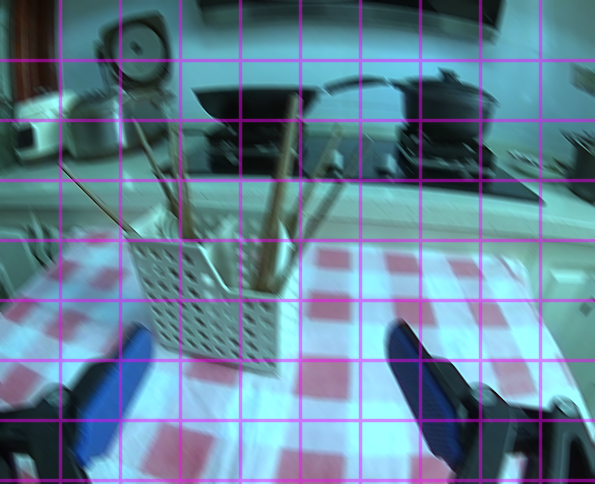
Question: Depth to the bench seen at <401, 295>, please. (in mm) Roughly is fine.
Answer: 433 mm

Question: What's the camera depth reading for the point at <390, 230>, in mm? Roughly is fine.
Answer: 531 mm

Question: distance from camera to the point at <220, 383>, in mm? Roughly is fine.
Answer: 300 mm

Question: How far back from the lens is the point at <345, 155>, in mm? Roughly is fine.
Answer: 700 mm

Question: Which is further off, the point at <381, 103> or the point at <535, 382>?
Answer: The point at <381, 103>

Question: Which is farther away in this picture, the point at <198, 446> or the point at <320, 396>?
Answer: The point at <320, 396>

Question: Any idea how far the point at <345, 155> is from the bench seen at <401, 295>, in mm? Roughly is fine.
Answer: 377 mm

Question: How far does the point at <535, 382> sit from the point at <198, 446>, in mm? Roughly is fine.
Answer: 367 mm

